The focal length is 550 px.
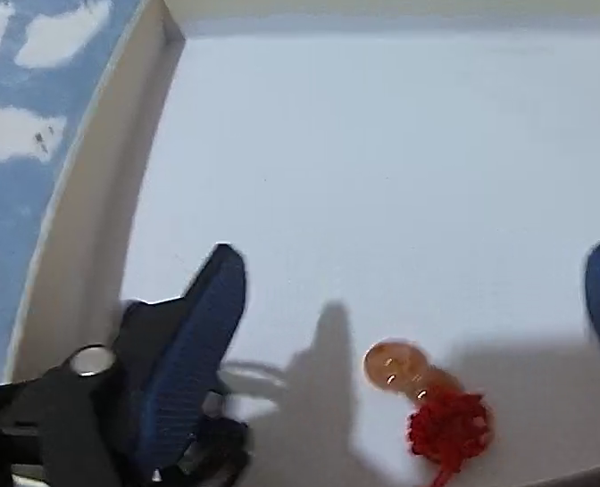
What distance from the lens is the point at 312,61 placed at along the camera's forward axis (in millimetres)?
261

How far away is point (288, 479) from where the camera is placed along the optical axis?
0.472 ft

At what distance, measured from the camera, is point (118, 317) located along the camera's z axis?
179 millimetres

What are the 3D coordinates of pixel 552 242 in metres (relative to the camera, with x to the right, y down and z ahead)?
(0.091, 0.002, 0.186)

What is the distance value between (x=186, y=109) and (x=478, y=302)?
0.502ft

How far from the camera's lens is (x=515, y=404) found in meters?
0.151

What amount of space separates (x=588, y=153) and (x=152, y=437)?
0.685 feet

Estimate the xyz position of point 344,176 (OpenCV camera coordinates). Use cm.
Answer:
(1.7, -2.6, 21.3)

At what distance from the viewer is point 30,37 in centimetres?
28.9

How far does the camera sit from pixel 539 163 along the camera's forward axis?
210mm

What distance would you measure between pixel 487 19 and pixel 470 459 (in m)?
0.227

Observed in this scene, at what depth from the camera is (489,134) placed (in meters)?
0.223

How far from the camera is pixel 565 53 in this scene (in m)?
0.257

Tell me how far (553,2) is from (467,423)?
0.234 metres

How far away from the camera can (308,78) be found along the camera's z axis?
253mm

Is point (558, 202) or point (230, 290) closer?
point (230, 290)

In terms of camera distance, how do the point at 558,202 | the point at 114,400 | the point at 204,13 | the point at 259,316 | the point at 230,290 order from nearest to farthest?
the point at 114,400 < the point at 230,290 < the point at 259,316 < the point at 558,202 < the point at 204,13

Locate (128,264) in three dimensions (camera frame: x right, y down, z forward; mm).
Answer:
(-62, 10, 192)

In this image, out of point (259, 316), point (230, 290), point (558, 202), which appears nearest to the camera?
point (230, 290)

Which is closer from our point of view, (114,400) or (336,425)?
(114,400)

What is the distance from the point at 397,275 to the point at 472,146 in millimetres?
73
